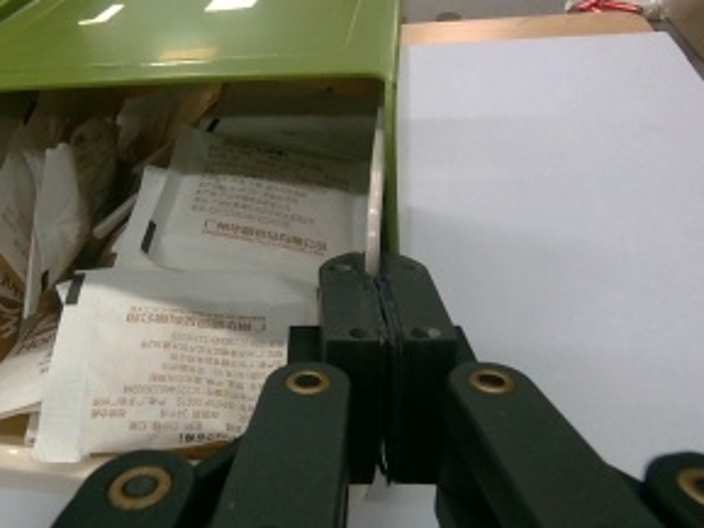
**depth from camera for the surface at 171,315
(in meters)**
Roughly 0.114 m.

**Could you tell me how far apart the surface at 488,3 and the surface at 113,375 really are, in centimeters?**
Approximately 231.0 cm.

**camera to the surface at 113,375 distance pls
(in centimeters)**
It's roughly 10.9 cm from the lens.

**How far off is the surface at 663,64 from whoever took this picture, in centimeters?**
It's 36.0 cm away.

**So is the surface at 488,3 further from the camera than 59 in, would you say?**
Yes

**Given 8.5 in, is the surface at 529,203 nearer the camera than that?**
No

